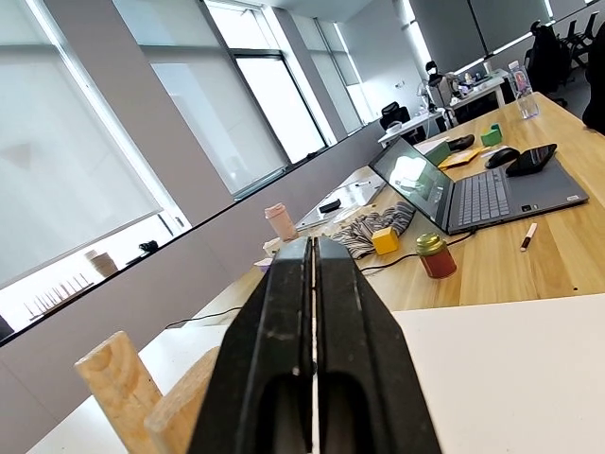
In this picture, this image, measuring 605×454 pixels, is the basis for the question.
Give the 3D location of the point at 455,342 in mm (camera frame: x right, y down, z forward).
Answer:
(189, 137, 371)

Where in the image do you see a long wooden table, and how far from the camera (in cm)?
(558, 256), 43.3 cm

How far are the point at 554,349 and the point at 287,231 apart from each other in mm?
960

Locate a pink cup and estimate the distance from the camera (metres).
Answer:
(281,220), 1.170 metres

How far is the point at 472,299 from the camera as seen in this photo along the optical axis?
1.455ft

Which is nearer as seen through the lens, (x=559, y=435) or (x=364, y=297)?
(x=364, y=297)

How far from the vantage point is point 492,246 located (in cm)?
53.5

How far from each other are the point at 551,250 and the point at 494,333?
0.207 meters

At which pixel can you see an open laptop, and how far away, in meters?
[473,194], 0.746 meters

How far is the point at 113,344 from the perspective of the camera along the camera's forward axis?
224 mm

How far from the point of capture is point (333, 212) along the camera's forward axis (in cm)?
138.7

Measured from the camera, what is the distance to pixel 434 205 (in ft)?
2.359

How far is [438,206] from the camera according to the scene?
723 mm

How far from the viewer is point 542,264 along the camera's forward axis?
1.431 feet

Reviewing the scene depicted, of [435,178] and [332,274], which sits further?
[435,178]

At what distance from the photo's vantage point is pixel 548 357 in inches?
11.58

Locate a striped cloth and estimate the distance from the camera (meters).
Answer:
(359, 232), 0.850 meters

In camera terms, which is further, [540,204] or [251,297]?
[540,204]

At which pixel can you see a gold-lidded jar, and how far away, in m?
(435, 256), 0.519 m

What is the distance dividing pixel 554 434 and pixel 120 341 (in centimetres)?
36.4

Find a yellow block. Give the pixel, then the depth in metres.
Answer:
(385,241), 0.710 metres

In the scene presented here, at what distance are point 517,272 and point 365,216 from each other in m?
0.550

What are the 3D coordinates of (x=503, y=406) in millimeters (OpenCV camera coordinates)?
(188, 164, 277)
